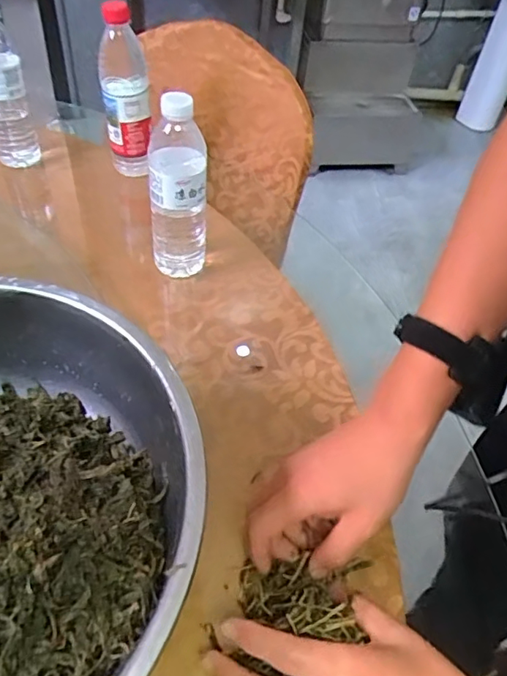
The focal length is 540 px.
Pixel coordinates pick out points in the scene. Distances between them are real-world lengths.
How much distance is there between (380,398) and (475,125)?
2465mm

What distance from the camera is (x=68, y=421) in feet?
1.461

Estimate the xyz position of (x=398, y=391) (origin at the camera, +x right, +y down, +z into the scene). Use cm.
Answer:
(10.5, 3.9, 39.5)

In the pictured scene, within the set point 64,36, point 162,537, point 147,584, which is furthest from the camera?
point 64,36

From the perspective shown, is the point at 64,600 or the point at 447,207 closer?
the point at 64,600

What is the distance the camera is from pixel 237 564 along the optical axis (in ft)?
1.446

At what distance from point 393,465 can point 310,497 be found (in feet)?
0.207

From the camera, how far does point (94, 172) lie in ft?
2.721

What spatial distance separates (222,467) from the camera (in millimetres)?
498

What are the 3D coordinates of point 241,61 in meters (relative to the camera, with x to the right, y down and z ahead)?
(-0.016, -0.386, 0.733)

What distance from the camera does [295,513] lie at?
38.7 cm

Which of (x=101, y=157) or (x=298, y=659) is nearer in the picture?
(x=298, y=659)

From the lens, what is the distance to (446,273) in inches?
15.21

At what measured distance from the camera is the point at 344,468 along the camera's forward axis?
1.276 feet

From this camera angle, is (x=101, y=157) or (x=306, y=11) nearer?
(x=101, y=157)

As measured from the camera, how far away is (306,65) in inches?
70.87

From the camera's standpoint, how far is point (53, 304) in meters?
0.419

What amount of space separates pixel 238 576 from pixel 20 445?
19.9cm

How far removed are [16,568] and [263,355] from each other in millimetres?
342

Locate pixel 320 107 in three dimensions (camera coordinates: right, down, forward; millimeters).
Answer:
(243, -833, 1913)

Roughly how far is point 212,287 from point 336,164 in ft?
5.316

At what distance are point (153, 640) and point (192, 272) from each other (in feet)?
1.484

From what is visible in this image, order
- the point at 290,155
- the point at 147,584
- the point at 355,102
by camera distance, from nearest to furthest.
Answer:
1. the point at 147,584
2. the point at 290,155
3. the point at 355,102
